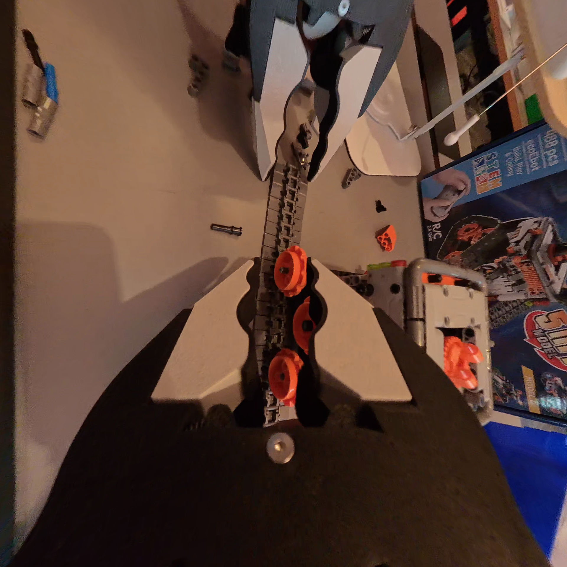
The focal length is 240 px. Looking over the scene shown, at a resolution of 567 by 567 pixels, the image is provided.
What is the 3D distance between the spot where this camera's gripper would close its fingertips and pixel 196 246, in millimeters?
74

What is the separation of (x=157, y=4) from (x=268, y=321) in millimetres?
270

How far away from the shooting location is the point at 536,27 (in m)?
0.185

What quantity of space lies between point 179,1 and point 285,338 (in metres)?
0.298

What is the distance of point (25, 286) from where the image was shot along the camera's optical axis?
130 mm

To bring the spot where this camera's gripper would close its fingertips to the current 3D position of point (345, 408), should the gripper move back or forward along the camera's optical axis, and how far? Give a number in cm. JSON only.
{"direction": "back", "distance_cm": 9.3}

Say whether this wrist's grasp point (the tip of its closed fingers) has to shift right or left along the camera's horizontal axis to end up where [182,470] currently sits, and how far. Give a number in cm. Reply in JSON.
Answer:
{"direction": "left", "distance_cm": 2.0}

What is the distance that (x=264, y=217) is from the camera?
0.714 feet

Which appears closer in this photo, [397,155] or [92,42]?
[92,42]

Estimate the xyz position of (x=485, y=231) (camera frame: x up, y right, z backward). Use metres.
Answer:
(0.064, 0.250, -0.295)

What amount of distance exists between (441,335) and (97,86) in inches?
10.48

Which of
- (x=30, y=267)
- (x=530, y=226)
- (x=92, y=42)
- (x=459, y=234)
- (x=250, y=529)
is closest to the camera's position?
(x=250, y=529)

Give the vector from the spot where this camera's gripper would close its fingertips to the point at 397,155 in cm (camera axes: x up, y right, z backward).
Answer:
(17.1, 16.5, -19.2)

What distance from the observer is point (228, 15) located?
0.225m

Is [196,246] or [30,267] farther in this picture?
[196,246]

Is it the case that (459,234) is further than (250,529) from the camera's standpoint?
Yes

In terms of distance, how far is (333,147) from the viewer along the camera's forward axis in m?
0.199

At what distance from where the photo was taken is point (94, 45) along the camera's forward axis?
6.41 inches

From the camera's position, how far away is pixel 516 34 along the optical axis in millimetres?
1424

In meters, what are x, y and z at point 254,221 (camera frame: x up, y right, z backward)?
(0.055, -0.026, -0.211)

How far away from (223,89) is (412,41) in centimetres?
44.2

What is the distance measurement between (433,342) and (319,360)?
0.271 feet

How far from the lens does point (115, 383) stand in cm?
6.5

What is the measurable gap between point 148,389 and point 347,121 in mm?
214

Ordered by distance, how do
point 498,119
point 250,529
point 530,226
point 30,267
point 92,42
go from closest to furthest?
point 250,529, point 30,267, point 92,42, point 530,226, point 498,119

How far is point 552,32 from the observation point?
0.584 feet

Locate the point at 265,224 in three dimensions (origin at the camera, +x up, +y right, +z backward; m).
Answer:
(0.054, -0.017, -0.217)
